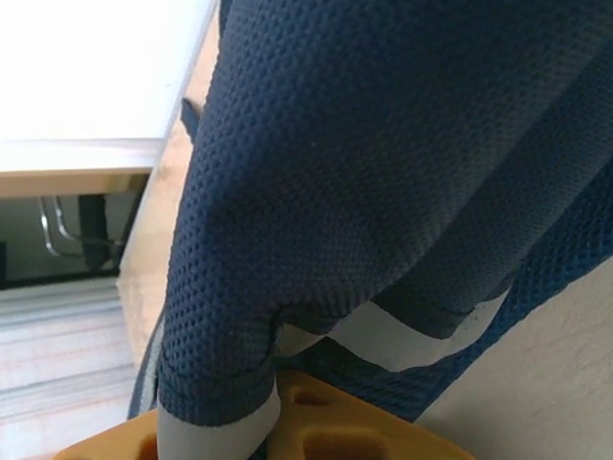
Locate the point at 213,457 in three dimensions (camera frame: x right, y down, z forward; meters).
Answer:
(-0.011, 0.027, 0.064)

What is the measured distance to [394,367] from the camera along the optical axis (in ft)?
0.310

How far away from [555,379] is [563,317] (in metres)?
0.027

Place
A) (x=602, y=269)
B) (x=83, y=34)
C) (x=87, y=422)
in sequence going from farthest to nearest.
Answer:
(x=87, y=422) → (x=83, y=34) → (x=602, y=269)

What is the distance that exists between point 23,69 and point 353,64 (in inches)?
23.17

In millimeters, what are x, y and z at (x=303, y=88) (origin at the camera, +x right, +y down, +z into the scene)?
(0, -14, 52)

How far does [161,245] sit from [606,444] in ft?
1.730

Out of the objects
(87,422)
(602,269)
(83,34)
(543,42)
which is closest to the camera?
(543,42)

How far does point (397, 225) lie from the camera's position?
0.061m

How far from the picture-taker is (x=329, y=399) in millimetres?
82

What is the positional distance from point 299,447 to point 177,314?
24 mm

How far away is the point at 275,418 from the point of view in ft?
0.231

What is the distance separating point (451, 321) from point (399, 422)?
0.020 m

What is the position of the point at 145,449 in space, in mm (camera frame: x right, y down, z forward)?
(-21, 28, 68)

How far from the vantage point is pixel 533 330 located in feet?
0.772

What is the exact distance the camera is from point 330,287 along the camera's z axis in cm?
6.4

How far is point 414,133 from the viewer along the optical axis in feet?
0.180

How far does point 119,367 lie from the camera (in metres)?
0.839

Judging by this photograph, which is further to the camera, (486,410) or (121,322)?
(121,322)

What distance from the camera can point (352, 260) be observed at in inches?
2.47

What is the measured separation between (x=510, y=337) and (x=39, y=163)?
0.628 meters

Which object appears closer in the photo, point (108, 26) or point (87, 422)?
point (108, 26)
